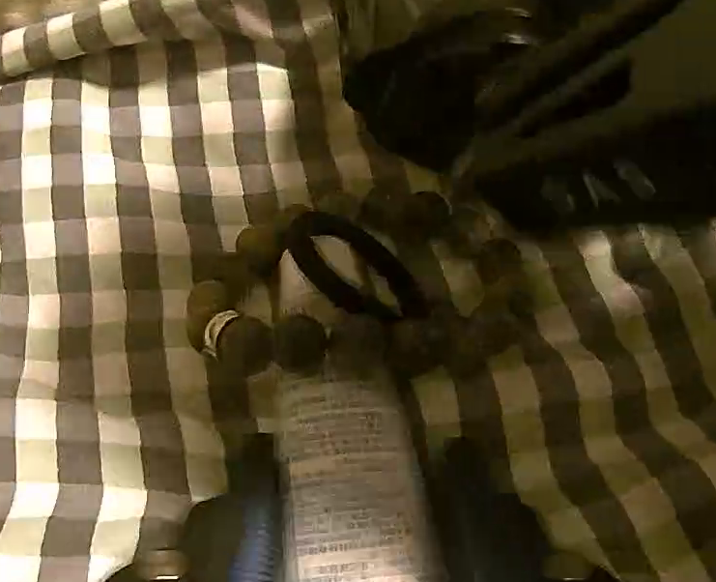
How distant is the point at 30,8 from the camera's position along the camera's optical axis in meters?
0.145

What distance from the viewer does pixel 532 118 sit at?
0.092 meters

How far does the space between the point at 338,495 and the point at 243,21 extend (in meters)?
0.136

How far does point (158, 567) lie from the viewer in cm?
7.9

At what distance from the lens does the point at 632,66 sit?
0.073 metres

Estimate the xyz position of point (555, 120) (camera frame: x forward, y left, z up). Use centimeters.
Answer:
(8.8, -3.1, 2.7)

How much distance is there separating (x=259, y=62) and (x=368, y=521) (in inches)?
5.33

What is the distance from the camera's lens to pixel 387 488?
102mm

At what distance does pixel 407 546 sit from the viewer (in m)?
0.093

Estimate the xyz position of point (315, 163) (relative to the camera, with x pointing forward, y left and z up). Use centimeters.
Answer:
(16.3, 1.2, 3.5)

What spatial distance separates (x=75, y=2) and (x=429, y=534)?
0.167 meters

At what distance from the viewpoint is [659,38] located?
0.068 meters

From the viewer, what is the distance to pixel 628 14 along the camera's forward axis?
7.0cm

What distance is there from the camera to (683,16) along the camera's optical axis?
6.4 cm

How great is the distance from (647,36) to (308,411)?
0.088m

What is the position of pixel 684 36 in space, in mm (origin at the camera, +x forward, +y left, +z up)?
(65, -43, 34)
